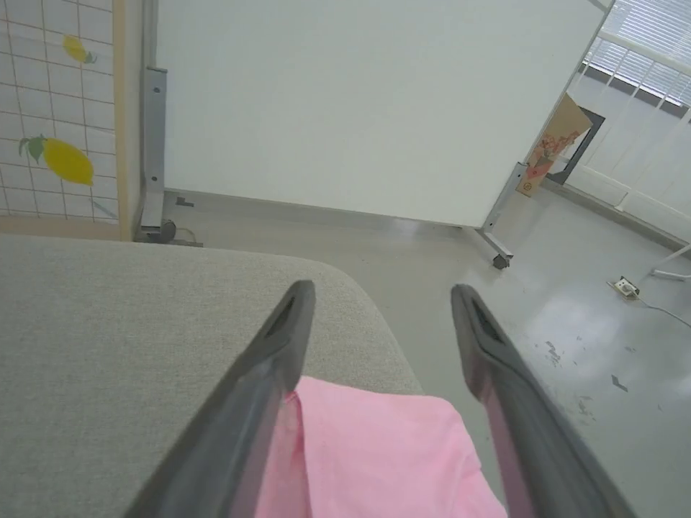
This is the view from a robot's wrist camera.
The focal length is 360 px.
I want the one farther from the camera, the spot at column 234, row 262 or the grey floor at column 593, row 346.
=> The grey floor at column 593, row 346
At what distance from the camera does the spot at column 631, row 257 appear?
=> Around 181.4 centimetres
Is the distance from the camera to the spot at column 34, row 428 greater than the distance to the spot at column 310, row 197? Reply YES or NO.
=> NO
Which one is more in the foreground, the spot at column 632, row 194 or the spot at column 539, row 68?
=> The spot at column 539, row 68
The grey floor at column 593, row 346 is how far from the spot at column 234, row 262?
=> Around 117.5 centimetres
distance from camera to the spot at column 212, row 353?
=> Around 27.6 centimetres
